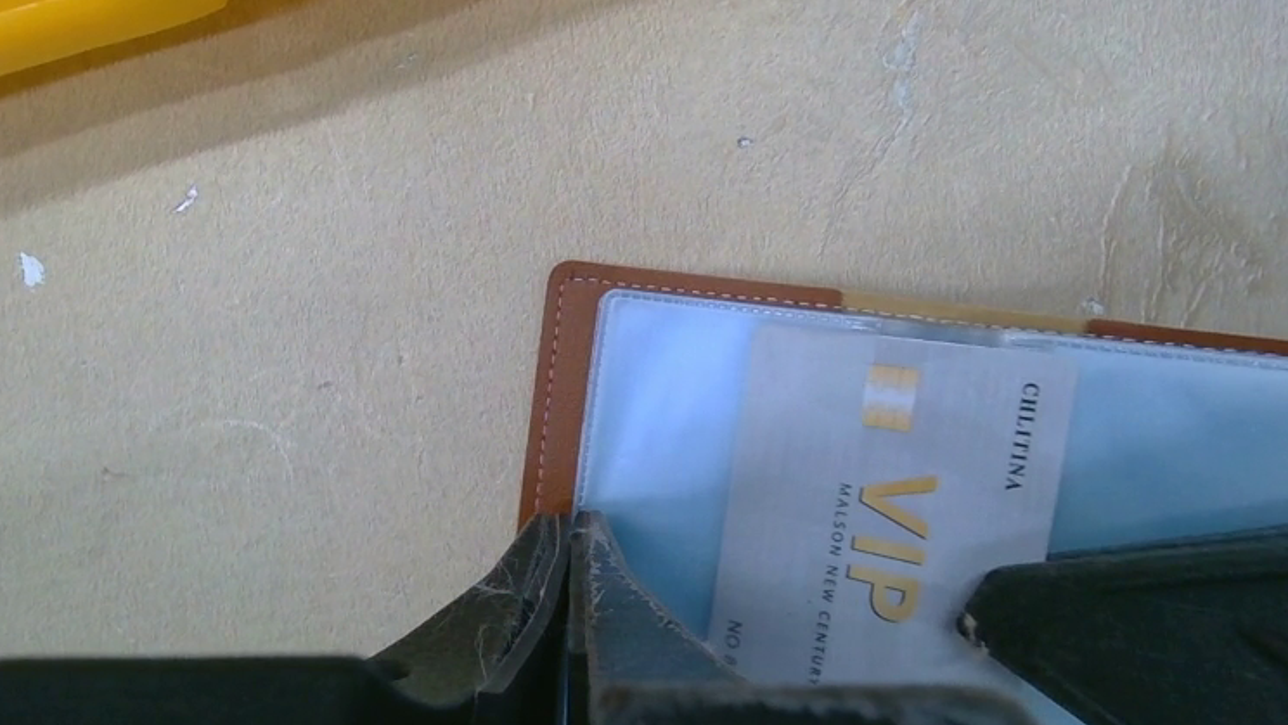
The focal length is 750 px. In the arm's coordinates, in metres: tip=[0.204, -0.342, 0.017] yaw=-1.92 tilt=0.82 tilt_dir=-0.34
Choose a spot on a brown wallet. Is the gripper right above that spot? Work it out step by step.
Brown wallet: pixel (580, 281)
Where the gripper would land: (573, 523)
Error right in the image ≈ 0.002 m
Error up in the image ≈ 0.051 m
Image right, in the arm's axes = (cos(yaw), sin(yaw)) = (cos(-1.92), sin(-1.92)) = (-0.342, -0.940)
Image up, in the arm's axes = (-sin(yaw), cos(yaw)) = (0.940, -0.342)
Move = error right * image right + error up * image up = 0.002 * (-0.342, -0.940) + 0.051 * (0.940, -0.342) = (0.047, -0.019) m
Goal = tip + move = (0.204, -0.342) + (0.047, -0.019) = (0.251, -0.361) m
Length of the move = sqrt(0.047^2 + (-0.019)^2) = 0.051 m
Lined up (within 0.02 m)? 0.051 >= 0.02, so no
